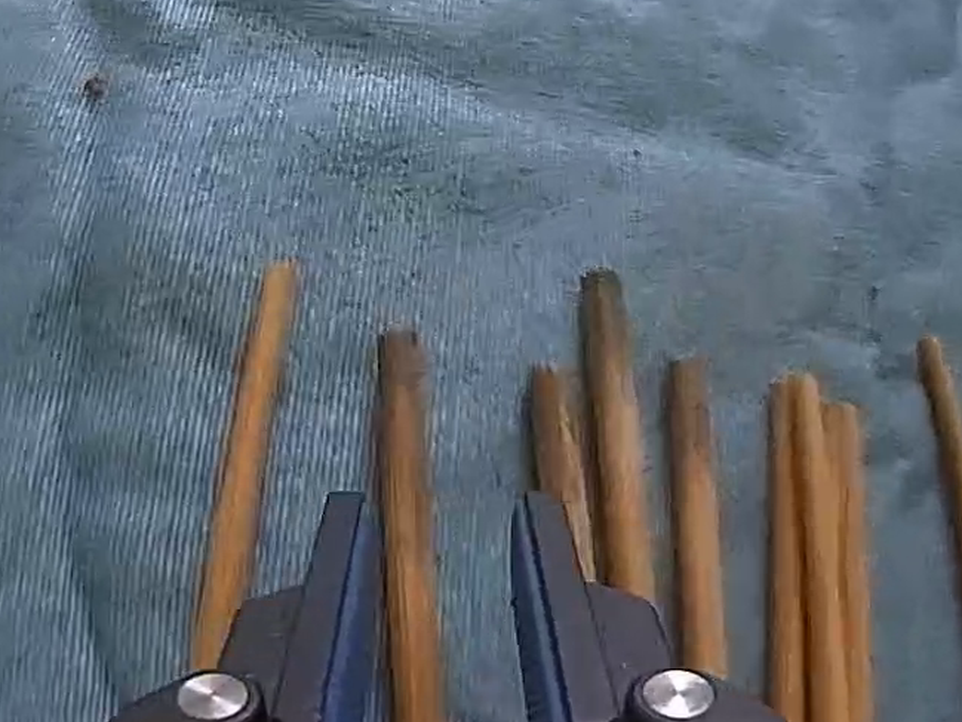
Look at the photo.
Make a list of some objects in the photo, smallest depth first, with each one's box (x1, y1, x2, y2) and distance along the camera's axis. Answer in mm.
- wooden chopstick: [190, 261, 298, 670], 141 mm
- wooden chopstick: [666, 357, 728, 678], 160 mm

